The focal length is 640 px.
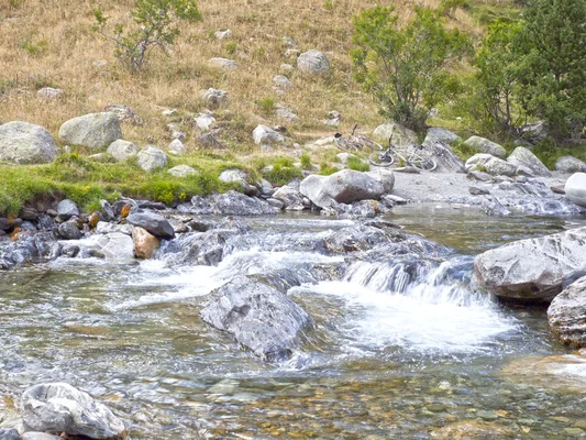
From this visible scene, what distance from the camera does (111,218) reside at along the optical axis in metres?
14.5

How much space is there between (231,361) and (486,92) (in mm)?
24421

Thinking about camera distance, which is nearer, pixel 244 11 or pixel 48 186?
pixel 48 186

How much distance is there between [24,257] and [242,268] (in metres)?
4.07

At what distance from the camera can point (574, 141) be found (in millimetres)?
29388

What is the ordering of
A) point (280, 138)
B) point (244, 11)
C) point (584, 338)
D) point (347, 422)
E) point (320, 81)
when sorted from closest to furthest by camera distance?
point (347, 422) < point (584, 338) < point (280, 138) < point (320, 81) < point (244, 11)

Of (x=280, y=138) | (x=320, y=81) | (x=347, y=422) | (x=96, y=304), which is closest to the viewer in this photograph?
(x=347, y=422)

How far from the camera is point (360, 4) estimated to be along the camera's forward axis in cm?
4799

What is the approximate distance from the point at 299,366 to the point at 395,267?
13.6 ft

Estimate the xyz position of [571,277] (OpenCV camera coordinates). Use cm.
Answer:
(375, 78, 879)

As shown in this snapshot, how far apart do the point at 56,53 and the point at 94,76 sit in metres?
5.28

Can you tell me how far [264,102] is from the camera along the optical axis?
28761 millimetres

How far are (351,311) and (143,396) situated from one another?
3817mm

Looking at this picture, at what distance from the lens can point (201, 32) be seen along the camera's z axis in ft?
128

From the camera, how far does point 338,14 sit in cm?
4605

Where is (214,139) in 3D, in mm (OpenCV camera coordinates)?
(-2860, -2960, 23554)

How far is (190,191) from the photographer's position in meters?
17.0

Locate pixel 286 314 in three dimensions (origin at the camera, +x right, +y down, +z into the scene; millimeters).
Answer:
(-77, 1089, 7469)

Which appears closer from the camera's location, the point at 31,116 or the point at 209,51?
the point at 31,116

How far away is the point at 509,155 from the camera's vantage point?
88.5 ft

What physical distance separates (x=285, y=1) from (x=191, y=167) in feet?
102

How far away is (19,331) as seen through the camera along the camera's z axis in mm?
7399

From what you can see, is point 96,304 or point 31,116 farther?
point 31,116
